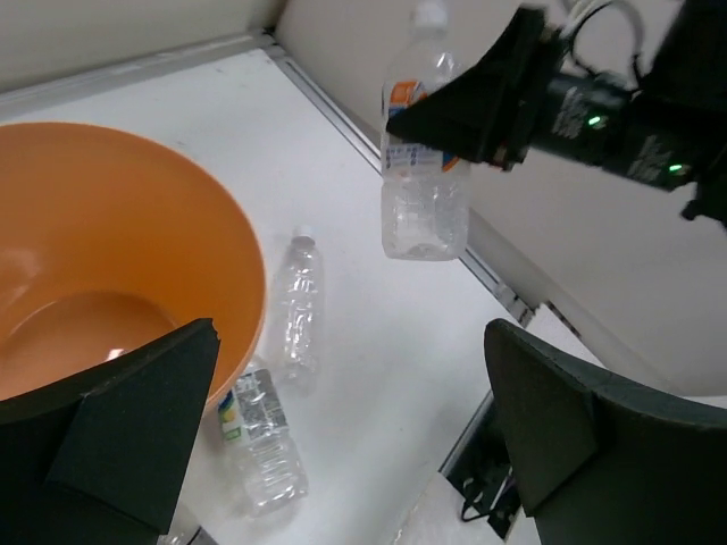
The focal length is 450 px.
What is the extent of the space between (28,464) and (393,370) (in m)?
0.572

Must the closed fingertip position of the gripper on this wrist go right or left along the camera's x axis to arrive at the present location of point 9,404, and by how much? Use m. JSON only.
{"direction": "left", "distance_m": 0.059}

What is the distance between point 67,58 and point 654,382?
3.454 feet

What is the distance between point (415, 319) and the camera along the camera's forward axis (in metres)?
0.680

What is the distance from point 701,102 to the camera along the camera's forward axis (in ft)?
0.831

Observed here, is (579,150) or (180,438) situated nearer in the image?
(180,438)

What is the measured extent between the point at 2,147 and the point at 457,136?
31.3 centimetres

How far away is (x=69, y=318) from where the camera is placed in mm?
459

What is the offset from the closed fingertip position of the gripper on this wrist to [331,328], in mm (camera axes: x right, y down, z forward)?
(-43, 52, 460)

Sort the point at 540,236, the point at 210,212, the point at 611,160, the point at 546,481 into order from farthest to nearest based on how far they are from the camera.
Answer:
the point at 540,236, the point at 210,212, the point at 611,160, the point at 546,481

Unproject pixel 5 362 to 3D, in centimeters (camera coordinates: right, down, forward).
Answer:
(-34.2, 7.9, 41.6)

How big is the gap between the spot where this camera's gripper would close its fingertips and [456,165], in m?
0.221

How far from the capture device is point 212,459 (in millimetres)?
477

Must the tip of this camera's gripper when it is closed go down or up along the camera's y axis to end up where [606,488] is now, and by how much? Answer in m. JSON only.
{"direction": "down", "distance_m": 0.019}

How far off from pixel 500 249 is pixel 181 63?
2.056 feet

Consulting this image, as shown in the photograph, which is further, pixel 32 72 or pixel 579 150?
pixel 32 72

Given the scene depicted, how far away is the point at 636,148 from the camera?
284mm

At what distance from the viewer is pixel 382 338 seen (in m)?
0.638

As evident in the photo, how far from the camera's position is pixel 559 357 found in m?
0.104

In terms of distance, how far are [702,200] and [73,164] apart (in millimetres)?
437

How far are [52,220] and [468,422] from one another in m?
0.554

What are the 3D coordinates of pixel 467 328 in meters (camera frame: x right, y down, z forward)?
(0.163, 0.080, 0.720)

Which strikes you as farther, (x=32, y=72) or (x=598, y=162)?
(x=32, y=72)

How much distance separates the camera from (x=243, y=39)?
80.0 centimetres

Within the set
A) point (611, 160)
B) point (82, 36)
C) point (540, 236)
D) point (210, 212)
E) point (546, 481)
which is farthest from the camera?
point (540, 236)

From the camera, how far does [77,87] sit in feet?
1.979

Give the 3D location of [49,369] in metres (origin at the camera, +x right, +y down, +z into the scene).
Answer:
(-0.313, 0.089, 0.434)
